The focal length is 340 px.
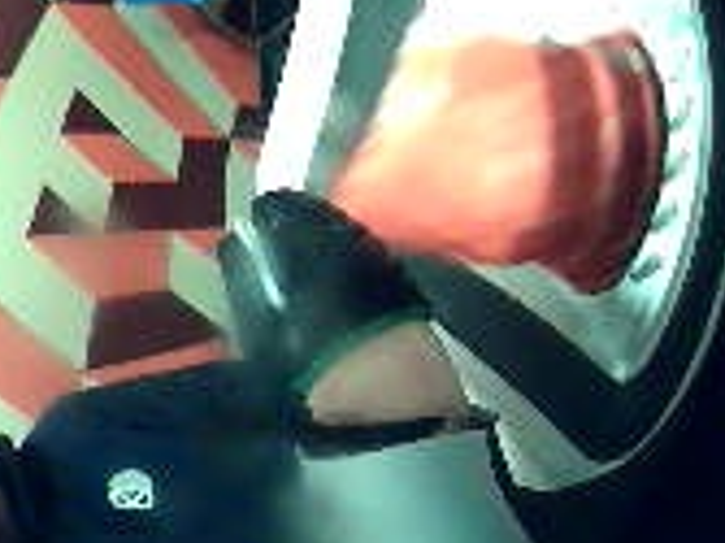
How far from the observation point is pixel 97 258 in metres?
0.995

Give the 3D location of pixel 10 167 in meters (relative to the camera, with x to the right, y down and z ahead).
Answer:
(-1.282, -0.327, 0.749)

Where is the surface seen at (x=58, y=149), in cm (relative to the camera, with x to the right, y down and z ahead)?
(-120.1, -45.7, 92.7)

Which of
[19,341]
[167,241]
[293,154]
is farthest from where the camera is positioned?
[167,241]

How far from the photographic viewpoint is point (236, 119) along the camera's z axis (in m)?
1.822

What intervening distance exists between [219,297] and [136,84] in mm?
1223

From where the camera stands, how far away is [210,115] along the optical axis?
167.2 centimetres

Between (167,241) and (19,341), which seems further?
(167,241)

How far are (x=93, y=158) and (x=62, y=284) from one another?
0.607 meters

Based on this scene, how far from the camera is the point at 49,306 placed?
81.4 cm

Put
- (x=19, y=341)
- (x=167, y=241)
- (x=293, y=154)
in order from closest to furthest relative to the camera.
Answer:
(x=293, y=154), (x=19, y=341), (x=167, y=241)

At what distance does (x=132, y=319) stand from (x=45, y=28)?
1.616m

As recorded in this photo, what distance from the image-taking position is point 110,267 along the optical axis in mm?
1030

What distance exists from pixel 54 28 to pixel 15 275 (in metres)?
1.409

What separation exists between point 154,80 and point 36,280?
1302 millimetres

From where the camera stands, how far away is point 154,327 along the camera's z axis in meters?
1.102

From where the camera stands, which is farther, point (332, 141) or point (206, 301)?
point (206, 301)

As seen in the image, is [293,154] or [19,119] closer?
[293,154]

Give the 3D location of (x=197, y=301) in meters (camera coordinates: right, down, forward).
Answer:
(-0.628, 0.147, 1.280)

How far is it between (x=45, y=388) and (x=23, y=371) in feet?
0.299

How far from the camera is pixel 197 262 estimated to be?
1339 millimetres

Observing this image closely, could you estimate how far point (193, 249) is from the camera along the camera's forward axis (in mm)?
1345

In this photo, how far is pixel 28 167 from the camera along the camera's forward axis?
80.9 centimetres
